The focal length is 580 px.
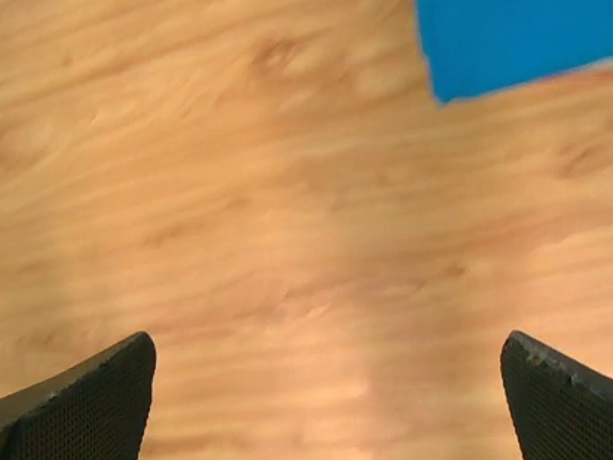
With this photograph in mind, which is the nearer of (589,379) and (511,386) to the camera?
(589,379)

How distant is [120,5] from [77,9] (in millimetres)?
43

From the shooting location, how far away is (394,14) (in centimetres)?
41.3

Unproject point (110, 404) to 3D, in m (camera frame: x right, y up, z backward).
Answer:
(-0.040, -0.036, -0.117)

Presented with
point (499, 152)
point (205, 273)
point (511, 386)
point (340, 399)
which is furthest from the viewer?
point (205, 273)

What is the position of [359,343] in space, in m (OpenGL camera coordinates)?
(0.041, -0.086, -0.427)

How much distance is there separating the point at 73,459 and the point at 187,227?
0.38m

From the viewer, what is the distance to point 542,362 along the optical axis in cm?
11.9

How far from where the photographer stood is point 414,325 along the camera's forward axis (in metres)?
0.41

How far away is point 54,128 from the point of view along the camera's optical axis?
1.688 ft

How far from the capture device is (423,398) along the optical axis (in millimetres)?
412

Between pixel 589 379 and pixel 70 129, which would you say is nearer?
pixel 589 379

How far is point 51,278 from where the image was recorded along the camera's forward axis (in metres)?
0.52

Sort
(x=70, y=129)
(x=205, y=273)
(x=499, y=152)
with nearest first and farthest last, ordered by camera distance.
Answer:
1. (x=499, y=152)
2. (x=205, y=273)
3. (x=70, y=129)

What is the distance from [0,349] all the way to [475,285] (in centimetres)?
43.6

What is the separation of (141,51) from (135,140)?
72 millimetres

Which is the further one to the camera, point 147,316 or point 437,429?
point 147,316

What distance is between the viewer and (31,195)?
0.53 m

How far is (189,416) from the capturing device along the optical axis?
47.7 cm

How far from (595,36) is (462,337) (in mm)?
213

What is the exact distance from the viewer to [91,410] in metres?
0.11

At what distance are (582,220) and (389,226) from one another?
131mm

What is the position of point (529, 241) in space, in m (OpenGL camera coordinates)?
(0.152, -0.008, -0.386)
